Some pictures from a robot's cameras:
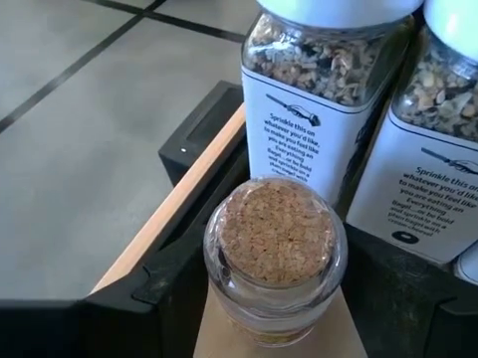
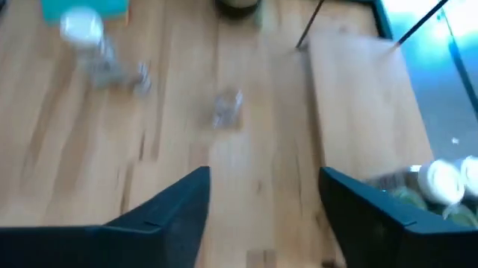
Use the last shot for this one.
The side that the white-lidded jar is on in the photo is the right.
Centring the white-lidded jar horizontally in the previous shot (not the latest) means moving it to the left.
